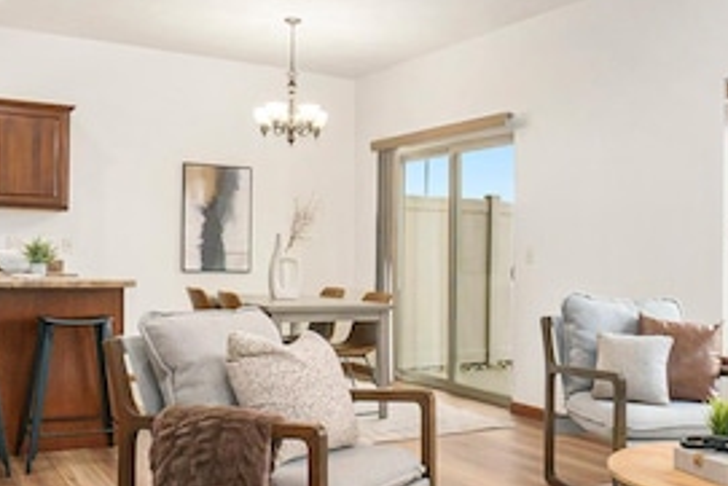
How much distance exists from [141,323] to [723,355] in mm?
3163

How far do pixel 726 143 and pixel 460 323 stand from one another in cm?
302

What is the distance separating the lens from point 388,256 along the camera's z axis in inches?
299

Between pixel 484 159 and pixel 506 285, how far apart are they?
1.02m

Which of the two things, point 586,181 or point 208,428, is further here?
point 586,181

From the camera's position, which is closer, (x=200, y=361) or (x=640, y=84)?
(x=200, y=361)

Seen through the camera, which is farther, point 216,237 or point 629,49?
point 216,237

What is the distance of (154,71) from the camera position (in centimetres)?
727

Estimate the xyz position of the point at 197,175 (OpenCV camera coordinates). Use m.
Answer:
(-1.40, -0.58, 7.41)

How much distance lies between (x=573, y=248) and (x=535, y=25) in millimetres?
1626

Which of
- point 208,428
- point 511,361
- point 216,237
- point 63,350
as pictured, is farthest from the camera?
point 216,237

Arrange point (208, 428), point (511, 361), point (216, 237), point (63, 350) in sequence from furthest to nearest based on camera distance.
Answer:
point (216, 237) > point (511, 361) > point (63, 350) > point (208, 428)

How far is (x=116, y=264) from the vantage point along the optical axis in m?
7.11

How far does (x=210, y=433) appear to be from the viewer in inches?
94.9

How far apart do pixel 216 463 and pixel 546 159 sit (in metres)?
3.93

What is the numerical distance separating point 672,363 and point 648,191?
140 centimetres

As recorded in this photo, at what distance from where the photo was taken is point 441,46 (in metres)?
6.82

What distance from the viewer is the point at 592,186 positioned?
5.32 metres

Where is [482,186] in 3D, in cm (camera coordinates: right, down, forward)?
(96, -45, 666)

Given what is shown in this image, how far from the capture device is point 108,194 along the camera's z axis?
23.2ft

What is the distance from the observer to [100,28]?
21.8 ft

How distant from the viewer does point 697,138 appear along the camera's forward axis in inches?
180

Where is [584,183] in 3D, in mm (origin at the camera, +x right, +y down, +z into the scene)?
(1454, -386, 5390)
